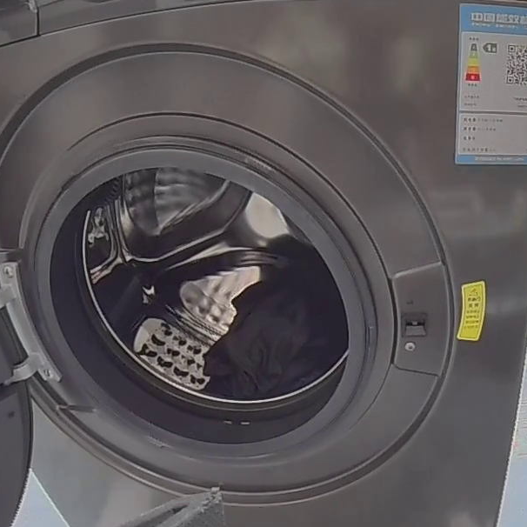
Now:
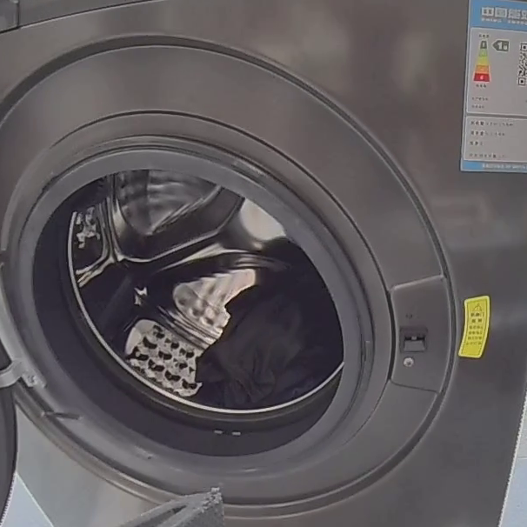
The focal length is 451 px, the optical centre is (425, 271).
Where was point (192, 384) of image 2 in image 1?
[200, 379]
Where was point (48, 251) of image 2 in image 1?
[64, 249]
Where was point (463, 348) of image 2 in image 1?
[461, 332]
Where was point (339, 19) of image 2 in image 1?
[340, 26]
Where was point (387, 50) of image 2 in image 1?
[384, 54]
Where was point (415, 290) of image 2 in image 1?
[415, 277]
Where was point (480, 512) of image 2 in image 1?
[480, 496]
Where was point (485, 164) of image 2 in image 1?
[478, 158]
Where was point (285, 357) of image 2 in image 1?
[291, 349]
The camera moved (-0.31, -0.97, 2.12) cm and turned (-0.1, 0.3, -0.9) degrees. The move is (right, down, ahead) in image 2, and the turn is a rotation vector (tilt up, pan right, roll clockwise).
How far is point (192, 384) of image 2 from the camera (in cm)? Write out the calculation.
Match in image 1: (200, 379)
Lens distortion: too large to triangulate
Estimated depth: about 47.4 cm
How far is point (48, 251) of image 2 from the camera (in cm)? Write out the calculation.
Match in image 1: (64, 249)
Lens distortion: too large to triangulate
Estimated depth: about 33.0 cm
